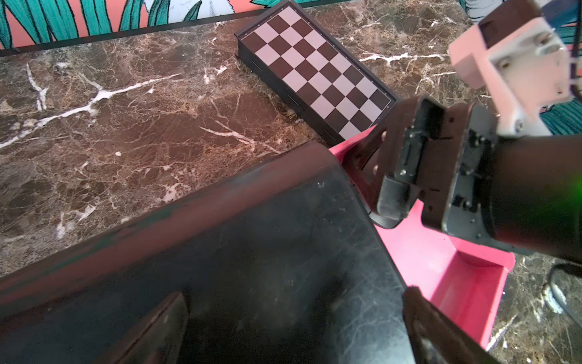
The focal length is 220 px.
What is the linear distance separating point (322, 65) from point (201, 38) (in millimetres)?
198

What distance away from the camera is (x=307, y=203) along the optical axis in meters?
0.12

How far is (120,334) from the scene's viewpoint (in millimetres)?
94

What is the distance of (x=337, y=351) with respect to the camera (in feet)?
0.35

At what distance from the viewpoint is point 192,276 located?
104mm

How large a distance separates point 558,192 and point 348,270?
3.41 inches

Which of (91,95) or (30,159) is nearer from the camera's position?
(30,159)

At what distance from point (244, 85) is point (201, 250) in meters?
0.30

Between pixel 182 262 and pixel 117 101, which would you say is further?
pixel 117 101

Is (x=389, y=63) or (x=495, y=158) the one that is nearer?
(x=495, y=158)

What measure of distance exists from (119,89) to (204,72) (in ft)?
0.38

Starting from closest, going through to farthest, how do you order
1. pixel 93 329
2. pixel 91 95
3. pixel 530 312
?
1. pixel 93 329
2. pixel 91 95
3. pixel 530 312

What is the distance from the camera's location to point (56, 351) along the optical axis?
8.9 cm

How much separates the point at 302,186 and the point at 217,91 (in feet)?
0.90

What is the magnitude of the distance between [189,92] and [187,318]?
0.31m

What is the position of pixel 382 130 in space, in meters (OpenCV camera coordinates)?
(0.056, -0.030, 0.136)

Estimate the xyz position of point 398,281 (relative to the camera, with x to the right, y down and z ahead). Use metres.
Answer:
(0.058, 0.050, 0.121)

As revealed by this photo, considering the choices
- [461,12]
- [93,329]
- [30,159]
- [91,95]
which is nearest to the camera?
[93,329]

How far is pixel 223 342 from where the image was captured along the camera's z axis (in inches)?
3.92

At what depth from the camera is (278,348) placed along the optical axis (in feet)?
0.34

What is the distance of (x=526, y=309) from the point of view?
13.36 inches

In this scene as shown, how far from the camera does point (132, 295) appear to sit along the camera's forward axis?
9.8 centimetres

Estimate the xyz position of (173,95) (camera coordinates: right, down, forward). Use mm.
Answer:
(-169, -118, 321)
